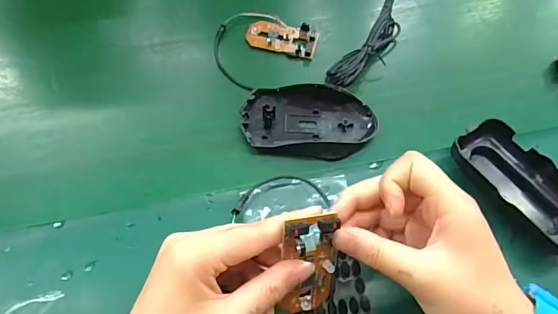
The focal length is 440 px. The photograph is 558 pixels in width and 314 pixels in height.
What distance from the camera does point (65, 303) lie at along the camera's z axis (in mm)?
292

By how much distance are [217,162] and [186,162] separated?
0.084 ft

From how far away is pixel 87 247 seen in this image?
1.024 ft

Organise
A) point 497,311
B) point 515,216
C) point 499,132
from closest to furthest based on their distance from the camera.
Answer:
point 497,311 < point 515,216 < point 499,132

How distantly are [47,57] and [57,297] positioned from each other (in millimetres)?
479

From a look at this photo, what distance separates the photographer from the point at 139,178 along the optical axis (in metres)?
0.345

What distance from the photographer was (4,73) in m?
0.404

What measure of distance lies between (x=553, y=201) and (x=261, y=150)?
0.764ft

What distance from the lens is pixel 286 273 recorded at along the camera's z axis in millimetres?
258

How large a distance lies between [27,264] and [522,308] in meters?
0.316

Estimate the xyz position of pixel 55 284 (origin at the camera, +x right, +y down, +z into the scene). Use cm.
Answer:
(-15.3, 8.8, 29.9)

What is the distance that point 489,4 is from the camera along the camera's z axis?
48.5cm

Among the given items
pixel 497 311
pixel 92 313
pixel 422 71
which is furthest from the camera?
pixel 422 71

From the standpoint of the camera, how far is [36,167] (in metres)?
0.346

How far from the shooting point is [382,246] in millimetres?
257

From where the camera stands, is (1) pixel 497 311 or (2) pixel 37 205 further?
(2) pixel 37 205

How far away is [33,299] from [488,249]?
11.37 inches

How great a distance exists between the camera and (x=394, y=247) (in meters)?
0.256

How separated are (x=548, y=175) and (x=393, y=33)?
0.647ft

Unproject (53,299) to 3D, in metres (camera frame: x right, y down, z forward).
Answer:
(-0.151, 0.095, 0.292)

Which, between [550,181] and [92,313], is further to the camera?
[550,181]

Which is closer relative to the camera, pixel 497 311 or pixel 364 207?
pixel 497 311

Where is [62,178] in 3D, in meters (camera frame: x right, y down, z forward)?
(-0.170, 0.017, 0.342)
